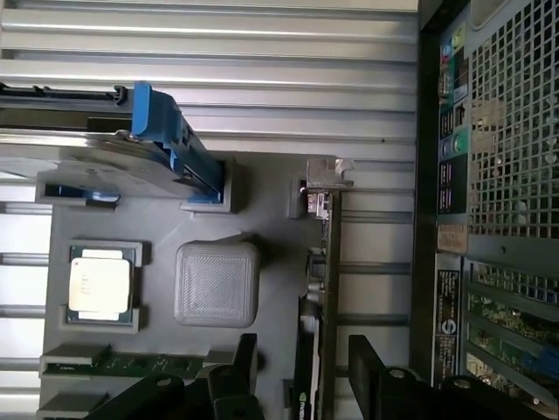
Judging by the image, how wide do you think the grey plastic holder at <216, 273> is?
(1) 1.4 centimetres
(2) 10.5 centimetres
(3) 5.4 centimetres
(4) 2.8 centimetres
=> 4
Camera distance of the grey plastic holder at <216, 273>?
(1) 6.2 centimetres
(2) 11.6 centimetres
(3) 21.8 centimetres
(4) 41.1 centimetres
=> 2
